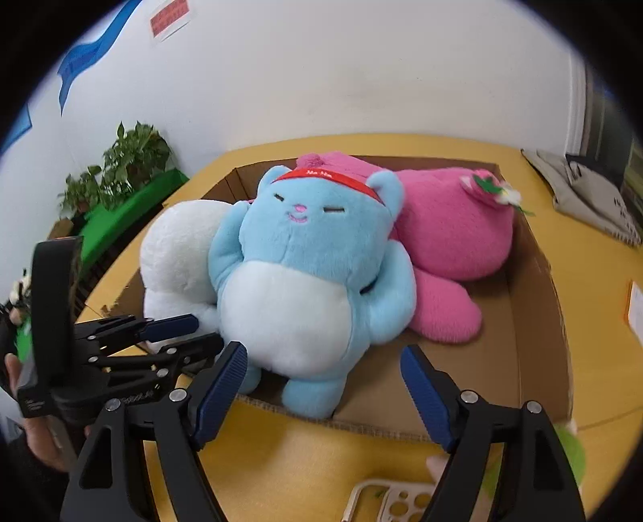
Depth to the spot at (403, 260), please. In metres, please. Tell me briefly. 0.198 m.
What is the Euclidean distance between the spot at (177, 306) and the spot at (337, 305) in metres? Tell me briefly. I'd say 0.161 m.
What is the direct line distance between the spot at (150, 158) and the spot at (432, 82) in metres? Tell me briefly. Around 1.170 m, point to point.
Checking: how far is the spot at (177, 306) from my camera right now in metres? Tell me briefly. I'd estimate 0.215 m.
